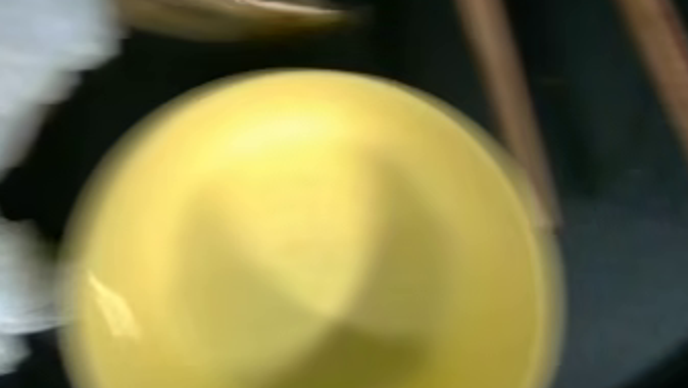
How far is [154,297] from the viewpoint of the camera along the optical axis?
190mm

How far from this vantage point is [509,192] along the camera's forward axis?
0.17m

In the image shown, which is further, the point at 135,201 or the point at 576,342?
the point at 576,342

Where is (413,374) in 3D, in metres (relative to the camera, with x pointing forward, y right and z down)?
(0.207, 0.021, 0.056)

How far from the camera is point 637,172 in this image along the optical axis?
0.692 feet

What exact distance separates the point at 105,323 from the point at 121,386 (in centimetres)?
1.7

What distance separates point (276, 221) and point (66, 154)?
0.07 metres

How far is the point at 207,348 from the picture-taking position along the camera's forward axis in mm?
202

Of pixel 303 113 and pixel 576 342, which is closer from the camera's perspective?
pixel 303 113

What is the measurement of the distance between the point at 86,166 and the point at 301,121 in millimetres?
72

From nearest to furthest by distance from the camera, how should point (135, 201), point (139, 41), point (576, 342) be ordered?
point (135, 201)
point (139, 41)
point (576, 342)

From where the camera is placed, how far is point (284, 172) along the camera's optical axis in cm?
20.0

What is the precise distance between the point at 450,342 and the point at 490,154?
0.07m

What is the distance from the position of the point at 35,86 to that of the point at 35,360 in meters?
0.10

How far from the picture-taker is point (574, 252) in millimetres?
214

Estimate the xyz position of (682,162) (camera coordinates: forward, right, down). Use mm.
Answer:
(211, 100, -9)

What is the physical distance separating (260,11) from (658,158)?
128 millimetres

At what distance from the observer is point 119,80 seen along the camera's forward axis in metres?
0.20

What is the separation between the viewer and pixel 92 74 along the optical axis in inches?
7.83

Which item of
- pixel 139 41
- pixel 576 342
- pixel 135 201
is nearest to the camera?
pixel 135 201

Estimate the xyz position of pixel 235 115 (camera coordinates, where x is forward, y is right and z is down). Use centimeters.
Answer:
(17.9, -3.0, -2.1)

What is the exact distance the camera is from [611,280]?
0.709 feet
